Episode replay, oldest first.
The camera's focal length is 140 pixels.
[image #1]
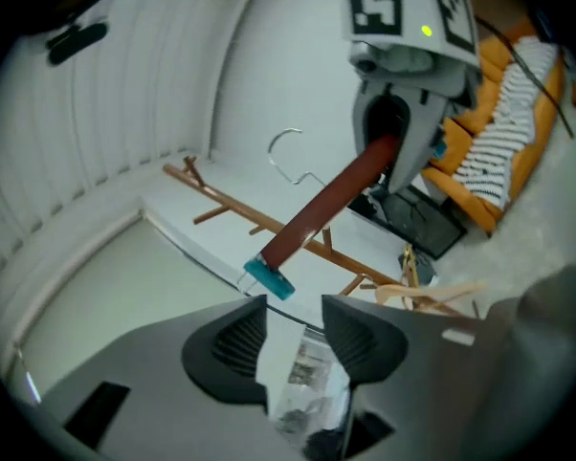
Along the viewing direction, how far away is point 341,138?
Depth: 107.6cm.
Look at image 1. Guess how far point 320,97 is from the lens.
Point 320,97 sits about 92.8cm away.
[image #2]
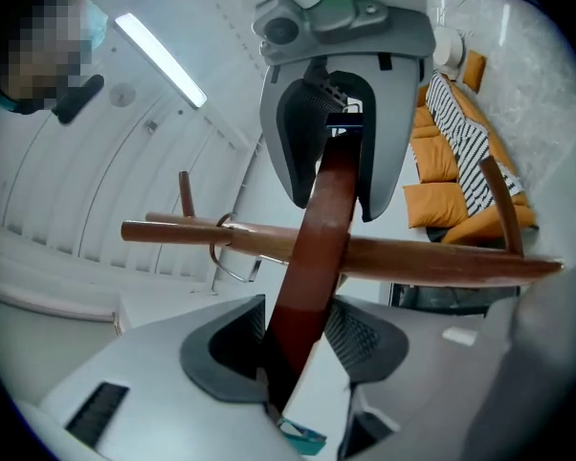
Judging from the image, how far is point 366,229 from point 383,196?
approx 121.0cm
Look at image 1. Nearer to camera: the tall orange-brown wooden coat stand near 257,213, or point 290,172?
I'd say the tall orange-brown wooden coat stand near 257,213.
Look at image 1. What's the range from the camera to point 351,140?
105.1cm from the camera.
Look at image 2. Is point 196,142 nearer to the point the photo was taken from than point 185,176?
nope
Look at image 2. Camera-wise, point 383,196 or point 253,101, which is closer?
The closer one is point 383,196.
